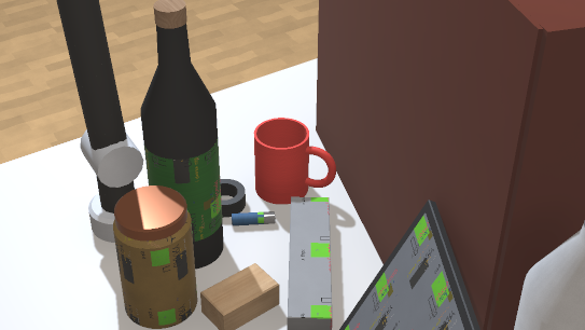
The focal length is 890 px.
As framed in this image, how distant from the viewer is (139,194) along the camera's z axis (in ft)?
2.826

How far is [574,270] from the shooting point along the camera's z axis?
58.4cm

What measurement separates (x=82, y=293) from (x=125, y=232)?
0.488 feet

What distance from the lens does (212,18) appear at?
278.1 centimetres

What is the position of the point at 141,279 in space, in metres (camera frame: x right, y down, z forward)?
(-0.145, 0.110, 0.854)

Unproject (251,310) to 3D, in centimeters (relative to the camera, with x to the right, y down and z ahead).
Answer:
(-4.2, 14.7, 90.1)

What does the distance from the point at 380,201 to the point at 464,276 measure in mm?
211

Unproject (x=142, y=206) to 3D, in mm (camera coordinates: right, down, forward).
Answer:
(-143, 40, 847)

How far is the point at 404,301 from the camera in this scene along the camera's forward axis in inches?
30.32

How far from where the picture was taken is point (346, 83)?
1010 mm

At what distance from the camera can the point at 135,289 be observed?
86.6 cm

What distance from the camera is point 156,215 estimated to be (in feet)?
2.746

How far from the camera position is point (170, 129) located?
859 mm

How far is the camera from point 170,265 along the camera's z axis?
0.849 m
